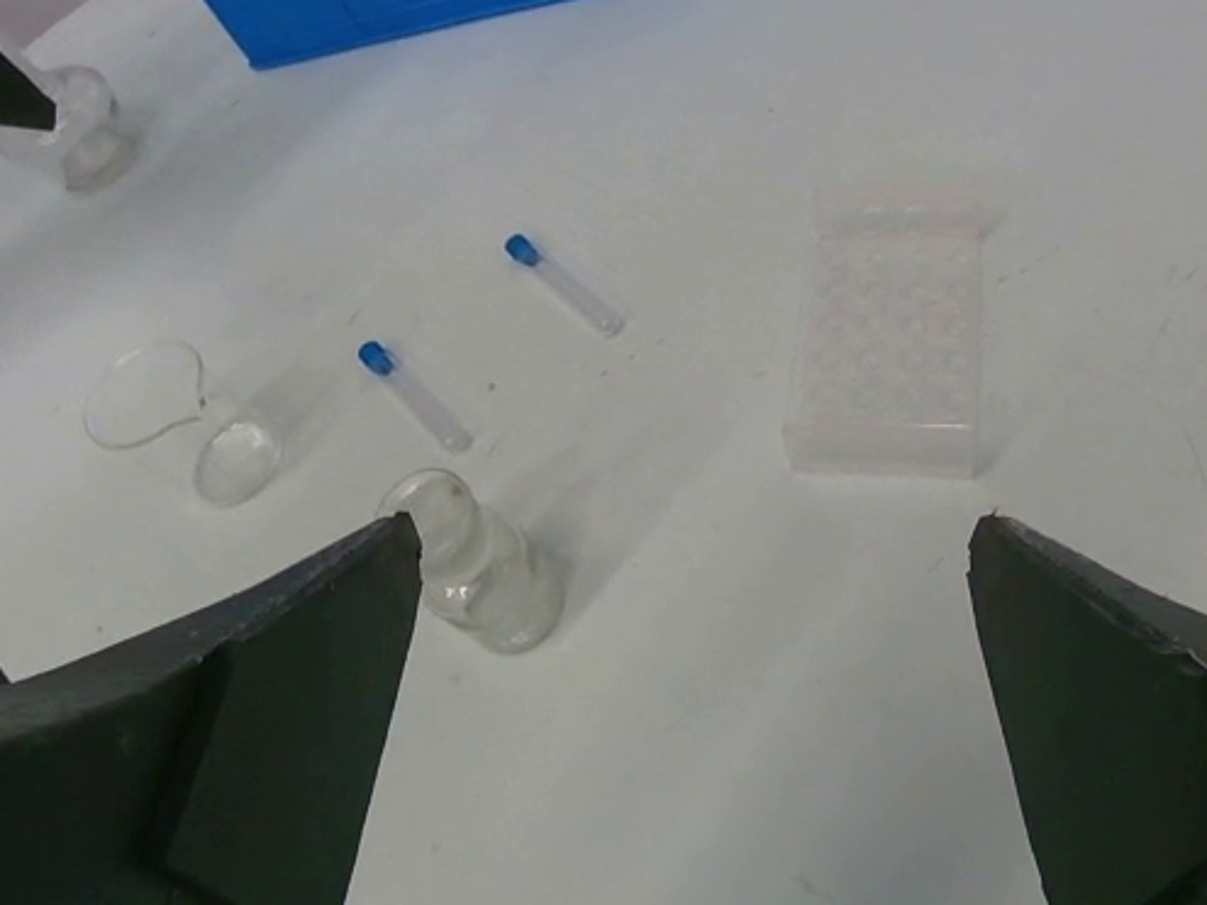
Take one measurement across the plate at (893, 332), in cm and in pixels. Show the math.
Physical size ~ 8.0 cm
Opposite edges: (802, 336), (980, 345)
Size in pixels = sqrt((980 - 802)**2 + (345 - 336)**2) = 178 px
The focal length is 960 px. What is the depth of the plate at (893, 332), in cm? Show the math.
Distance = focal length * physical size / size in pixels = 960 * 8.0 / 178 = 43.1 cm
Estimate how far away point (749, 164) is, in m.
0.51
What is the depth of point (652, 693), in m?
0.38
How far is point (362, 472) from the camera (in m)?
0.46
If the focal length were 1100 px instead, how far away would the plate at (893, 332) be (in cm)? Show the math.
Distance = focal length * physical size / size in pixels = 1100 * 8.0 / 178 = 49.4 cm
